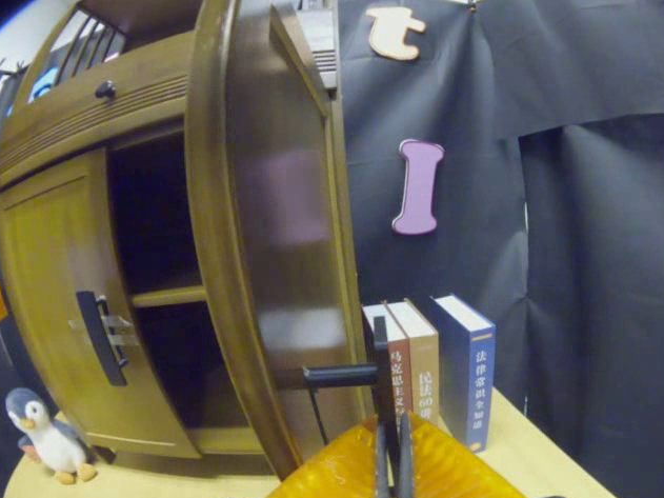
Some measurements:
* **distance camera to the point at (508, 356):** 1.075m
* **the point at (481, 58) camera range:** 0.974m
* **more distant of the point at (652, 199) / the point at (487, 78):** the point at (487, 78)
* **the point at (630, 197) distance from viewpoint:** 0.500m
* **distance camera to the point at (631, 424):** 0.445m
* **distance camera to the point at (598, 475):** 0.501m
